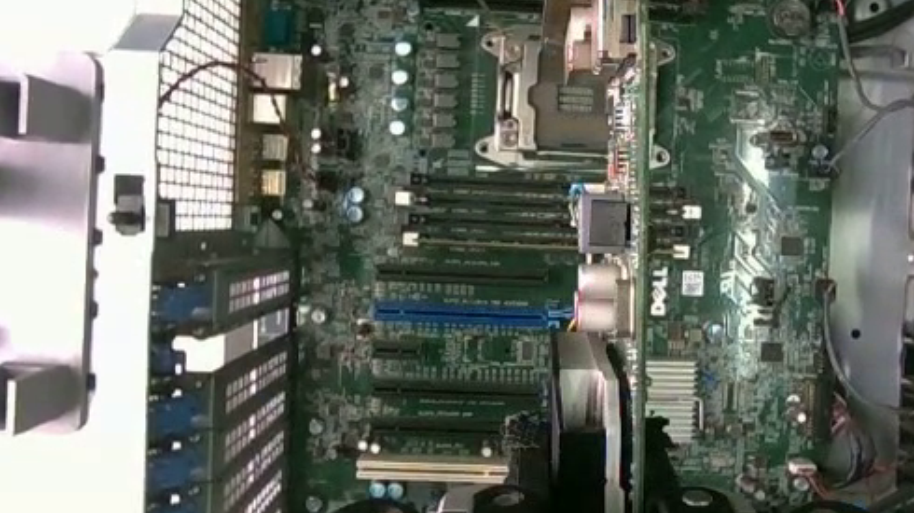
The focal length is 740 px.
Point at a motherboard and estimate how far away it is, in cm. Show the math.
Position in the image: (443, 178)
Endpoints: (276, 219), (829, 219)
Size in pixels = 829 - 276 = 553 px
Actual size: about 29.4 cm
Depth = focal length * actual size / size in pixels = 740 * 29.4 / 553 = 39.3 cm
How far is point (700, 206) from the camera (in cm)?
39.5
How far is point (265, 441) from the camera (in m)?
0.35
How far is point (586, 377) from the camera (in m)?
0.13
